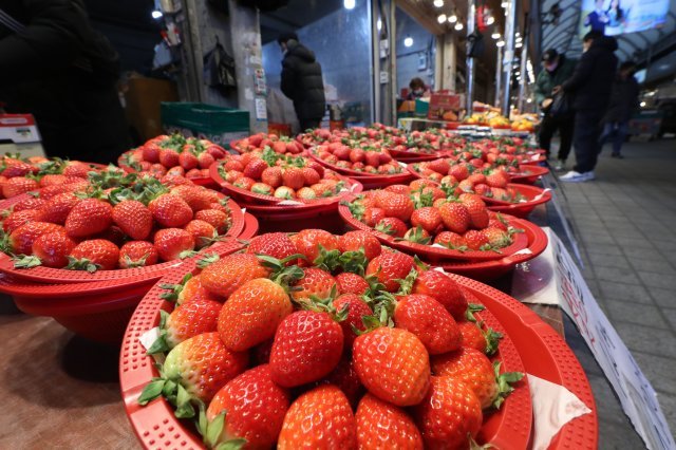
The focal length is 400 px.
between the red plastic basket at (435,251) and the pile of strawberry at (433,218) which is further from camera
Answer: The pile of strawberry.
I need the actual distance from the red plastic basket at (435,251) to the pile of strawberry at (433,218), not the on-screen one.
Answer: 97mm.
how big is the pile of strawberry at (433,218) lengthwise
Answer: 274mm.
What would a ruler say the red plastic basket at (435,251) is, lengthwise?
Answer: 258mm.
